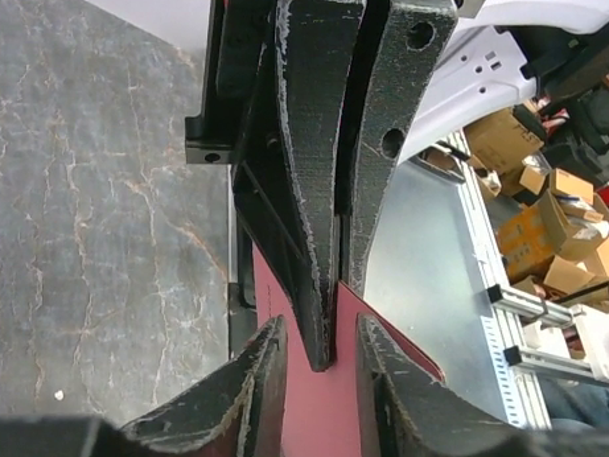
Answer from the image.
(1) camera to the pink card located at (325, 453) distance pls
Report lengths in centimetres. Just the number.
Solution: 18.9
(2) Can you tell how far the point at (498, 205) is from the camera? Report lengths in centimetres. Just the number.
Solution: 296.7
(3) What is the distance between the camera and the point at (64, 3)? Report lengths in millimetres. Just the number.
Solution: 608
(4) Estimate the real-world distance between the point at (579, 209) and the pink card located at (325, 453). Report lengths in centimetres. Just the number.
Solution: 252.7
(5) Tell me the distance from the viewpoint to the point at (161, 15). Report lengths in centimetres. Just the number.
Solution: 69.1
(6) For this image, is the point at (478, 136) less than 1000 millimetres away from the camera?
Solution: No.
